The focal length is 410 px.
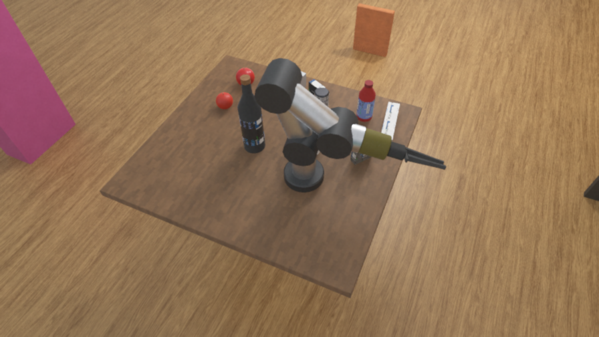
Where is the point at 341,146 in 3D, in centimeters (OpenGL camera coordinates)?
(11.7, 6.2, -113.6)

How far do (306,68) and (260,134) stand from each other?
158.6 cm

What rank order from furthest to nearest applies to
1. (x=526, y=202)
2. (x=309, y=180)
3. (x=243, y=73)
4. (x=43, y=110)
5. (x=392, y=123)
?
(x=43, y=110), (x=526, y=202), (x=243, y=73), (x=392, y=123), (x=309, y=180)

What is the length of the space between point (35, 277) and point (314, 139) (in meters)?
1.546

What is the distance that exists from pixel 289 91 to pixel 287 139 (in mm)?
198

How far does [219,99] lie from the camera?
1.557m

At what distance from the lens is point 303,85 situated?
1663 millimetres

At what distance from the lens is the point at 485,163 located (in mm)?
2298

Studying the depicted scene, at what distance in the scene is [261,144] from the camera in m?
1.432

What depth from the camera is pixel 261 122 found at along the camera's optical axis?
1.373 meters

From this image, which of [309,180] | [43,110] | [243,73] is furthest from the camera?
[43,110]

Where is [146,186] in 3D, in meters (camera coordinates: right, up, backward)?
(-0.504, -0.061, -1.365)

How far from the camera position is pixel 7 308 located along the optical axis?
5.927 feet

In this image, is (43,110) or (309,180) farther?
(43,110)

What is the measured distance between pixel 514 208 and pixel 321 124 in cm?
146.3

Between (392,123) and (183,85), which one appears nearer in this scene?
(392,123)

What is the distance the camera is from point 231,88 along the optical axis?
1680 mm

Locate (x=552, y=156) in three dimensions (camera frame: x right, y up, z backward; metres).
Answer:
(1.423, 0.070, -2.326)

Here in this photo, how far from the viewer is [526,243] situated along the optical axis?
197.6 cm

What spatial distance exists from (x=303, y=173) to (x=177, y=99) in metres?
1.649

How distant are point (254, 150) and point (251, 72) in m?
0.384

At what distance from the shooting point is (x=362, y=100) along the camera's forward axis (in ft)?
4.844

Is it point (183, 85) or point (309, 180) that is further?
point (183, 85)
